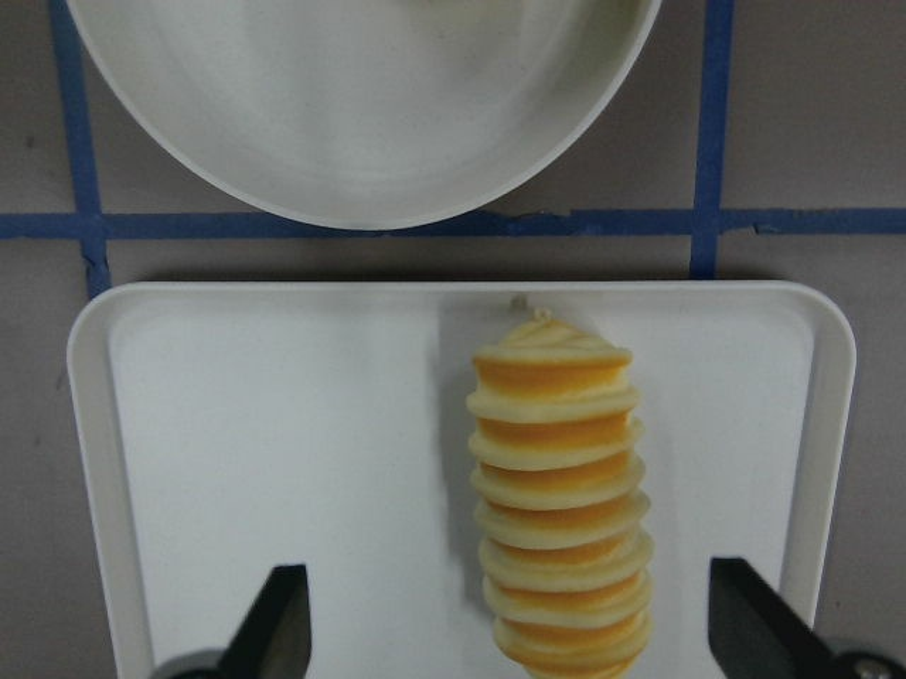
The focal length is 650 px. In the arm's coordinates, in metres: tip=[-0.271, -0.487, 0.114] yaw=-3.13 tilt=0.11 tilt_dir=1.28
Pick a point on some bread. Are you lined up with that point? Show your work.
Bread: at (555, 495)
Spot straight below the gripper: (497, 459)
Offset right in the image ≈ 0.021 m
Offset up in the image ≈ -0.012 m
Image right, in the arm's axes = (cos(yaw), sin(yaw)) = (cos(-3.13), sin(-3.13)) = (-1.000, -0.012)
Image up, in the arm's axes = (-sin(yaw), cos(yaw)) = (0.012, -1.000)
Move = offset right * image right + offset up * image up = 0.021 * (-1.000, -0.012) + (-0.012) * (0.012, -1.000) = (-0.021, 0.012) m
Goal = tip + move = (-0.271, -0.487) + (-0.021, 0.012) = (-0.292, -0.475) m
Length of the move = sqrt((-0.021)^2 + 0.012^2) = 0.024 m
Lined up (within 0.02 m)? 0.024 >= 0.02, so no
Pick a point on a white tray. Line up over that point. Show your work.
White tray: at (285, 426)
Spot straight below the gripper: (497, 459)
Offset right in the image ≈ -0.088 m
Offset up in the image ≈ 0.001 m
Image right, in the arm's axes = (cos(yaw), sin(yaw)) = (cos(-3.13), sin(-3.13)) = (-1.000, -0.012)
Image up, in the arm's axes = (-sin(yaw), cos(yaw)) = (0.012, -1.000)
Move = offset right * image right + offset up * image up = -0.088 * (-1.000, -0.012) + 0.001 * (0.012, -1.000) = (0.088, 0.000) m
Goal = tip + move = (-0.271, -0.487) + (0.088, 0.000) = (-0.183, -0.487) m
Length of the move = sqrt(0.088^2 + 0.000^2) = 0.088 m
Already lined up (within 0.02 m)? 0.088 >= 0.02, so no
